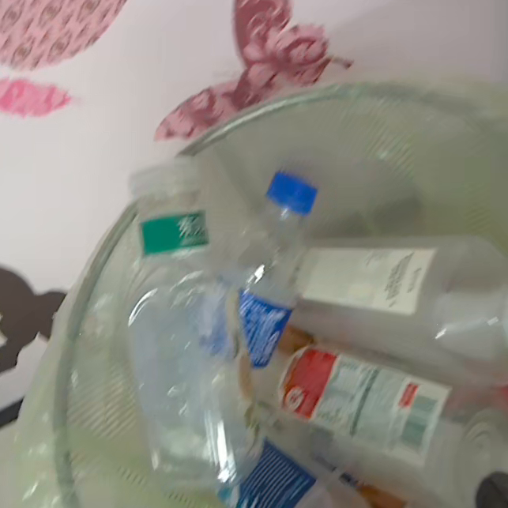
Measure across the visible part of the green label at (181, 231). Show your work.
Actual size ≈ 3.6 cm
Edges: (141, 240), (204, 227)
Apparent size = √((204 − 141)² + (240 − 227)²) = 64 px
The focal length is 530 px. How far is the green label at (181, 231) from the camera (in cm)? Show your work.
Distance from the camera = focal length × actual size ÷ apparent size = 530 × 3.6 ÷ 64 = 29.8 cm
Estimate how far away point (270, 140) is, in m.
0.331
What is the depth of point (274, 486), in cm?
27.8
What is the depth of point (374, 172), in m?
0.328
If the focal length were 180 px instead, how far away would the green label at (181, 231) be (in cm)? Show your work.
Distance from the camera = focal length × actual size ÷ apparent size = 180 × 3.6 ÷ 64 = 10.1 cm
